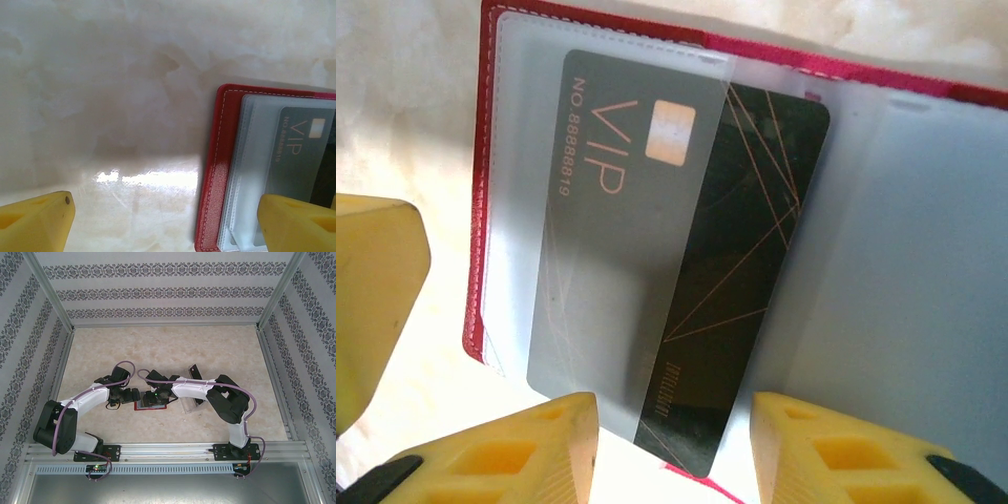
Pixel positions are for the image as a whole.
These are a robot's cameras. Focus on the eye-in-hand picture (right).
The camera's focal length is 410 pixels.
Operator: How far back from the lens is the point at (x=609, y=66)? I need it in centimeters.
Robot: Somewhere near 8.3 centimeters.
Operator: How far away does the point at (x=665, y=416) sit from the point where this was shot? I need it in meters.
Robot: Roughly 0.099 meters from the viewpoint.
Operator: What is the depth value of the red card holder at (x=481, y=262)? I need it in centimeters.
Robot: I'd estimate 11.6 centimeters.
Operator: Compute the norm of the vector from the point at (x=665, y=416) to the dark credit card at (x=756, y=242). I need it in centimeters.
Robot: roughly 4.9 centimeters
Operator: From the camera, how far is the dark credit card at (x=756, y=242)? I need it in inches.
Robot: Maybe 3.2 inches.
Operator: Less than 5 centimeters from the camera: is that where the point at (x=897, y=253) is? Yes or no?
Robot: No
